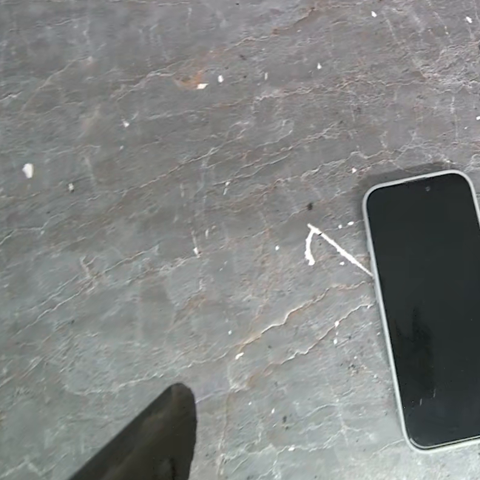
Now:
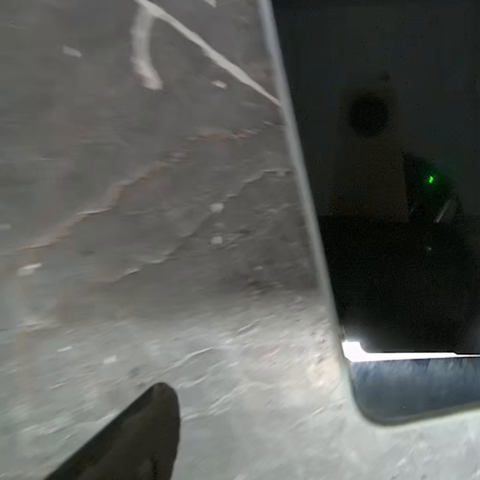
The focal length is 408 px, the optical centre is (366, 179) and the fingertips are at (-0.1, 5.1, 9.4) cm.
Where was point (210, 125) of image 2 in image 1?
[336, 282]
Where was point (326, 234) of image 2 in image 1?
[392, 338]
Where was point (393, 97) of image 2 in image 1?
[425, 266]
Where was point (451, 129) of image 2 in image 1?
[451, 284]
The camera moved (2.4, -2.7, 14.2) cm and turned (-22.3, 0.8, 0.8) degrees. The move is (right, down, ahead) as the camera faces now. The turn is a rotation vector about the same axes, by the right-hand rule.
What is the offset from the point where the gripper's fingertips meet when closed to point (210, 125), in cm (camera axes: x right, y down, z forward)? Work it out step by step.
Same point in image 1: (336, 282)
Lens distortion: small
With the camera's turn undone = (336, 282) rotated by (22.3, -0.8, -0.8) degrees = (331, 121)
Parallax in x = 331 − 210 = 121 px
Pixels from centre = 331 − 366 = -35 px
Depth = (focal length × move right − pixels from centre × move ahead) / parallax = (408 × 2.4 − (-35) × 14.2) / 121 = (979.2 − (-497)) / 121 = 1476.2 / 121 = 12.2 cm
Right of the camera = (x − centre x) × depth / focal length = (210 − 366) × 12.2 / 408 = -4.7 cm
Down from the camera = (y − centre y) × depth / focal length = (125 − 179) × 12.2 / 408 = -1.6 cm
From the fingertips = (right, down, depth) − fingertips = (-4.7, -1.6, 12.2) − (-0.1, 5.1, 9.4) = (-4.6, -6.7, 2.8) cm
Is that point where the fingertips would close? no
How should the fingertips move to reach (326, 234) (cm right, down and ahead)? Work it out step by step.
Same point in image 1: (392, 338)
Lens distortion: small, but non-square pixels can throw off triangulation
Estimated depth ≈ 12.8 cm
Right of the camera = (x − centre x) × depth / focal length = (326 − 366) × 12.8 / 408 = -1.3 cm
Down from the camera = (y − centre y) × depth / focal length = (234 − 179) × 12.8 / 408 = 1.7 cm
From the fingertips = (right, down, depth) − fingertips = (-1.3, 1.7, 12.8) − (-0.1, 5.1, 9.4) = (-1.2, -3.4, 3.4) cm
Is that point where the fingertips would close? no
